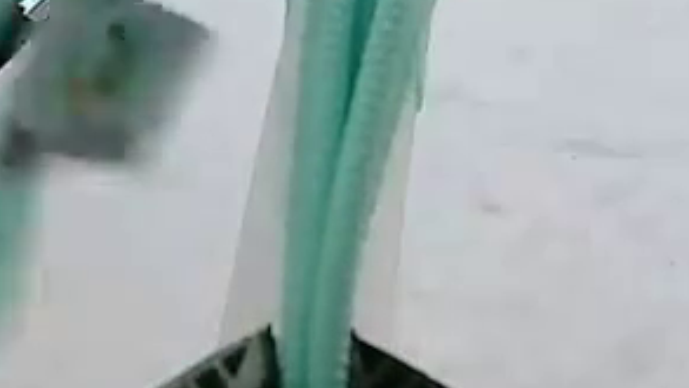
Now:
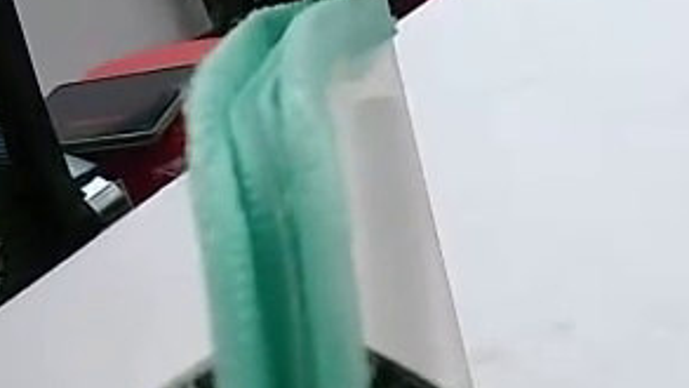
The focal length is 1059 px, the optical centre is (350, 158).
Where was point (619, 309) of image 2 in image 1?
[576, 26]
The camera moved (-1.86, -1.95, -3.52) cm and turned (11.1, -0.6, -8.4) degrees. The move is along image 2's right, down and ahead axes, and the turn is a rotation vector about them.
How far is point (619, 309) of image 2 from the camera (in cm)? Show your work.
In image 1: (576, 26)
Lens distortion: small
With the camera's turn undone = (576, 26) rotated by (-11.1, 0.6, 8.4) degrees = (589, 266)
Shift in y = 266 - 309 = -43 px
Pixels from centre = 266 - 158 = 108 px
Depth = (focal length * move down - pixels from centre * move ahead) / shift = (1059 * (-1.95) - 108 * (-3.52)) / (-43) = (-2065.05 - (-380.16)) / (-43) = -1684.89 / (-43) = 39.2 cm
